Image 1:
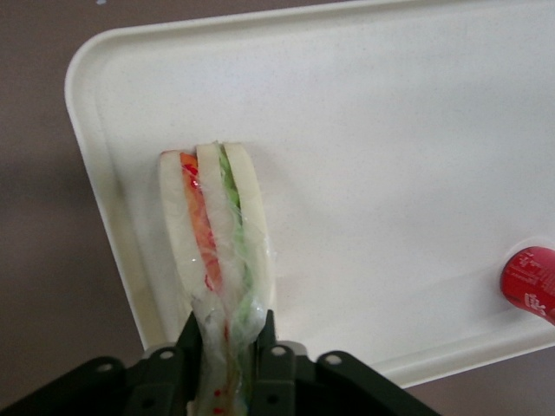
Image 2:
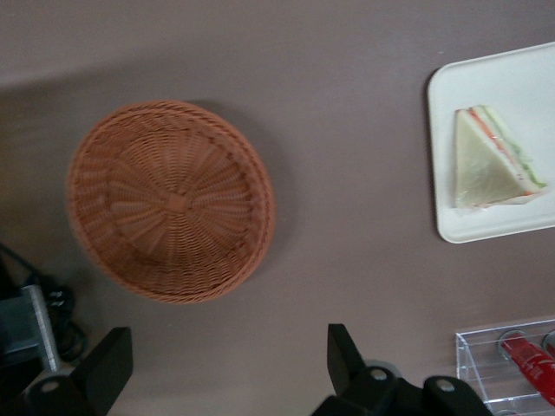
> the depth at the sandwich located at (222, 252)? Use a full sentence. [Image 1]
The sandwich located at (222, 252) appears at a camera distance of 145 millimetres.
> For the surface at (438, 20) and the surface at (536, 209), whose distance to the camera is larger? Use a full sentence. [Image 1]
Of the two, the surface at (438, 20) and the surface at (536, 209), the farther is the surface at (536, 209).
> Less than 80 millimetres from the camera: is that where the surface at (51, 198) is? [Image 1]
no
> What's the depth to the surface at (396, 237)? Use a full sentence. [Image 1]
The surface at (396, 237) appears at a camera distance of 234 millimetres.
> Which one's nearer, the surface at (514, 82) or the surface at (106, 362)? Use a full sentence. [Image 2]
From the camera's viewpoint, the closer of the surface at (514, 82) and the surface at (106, 362) is the surface at (106, 362).
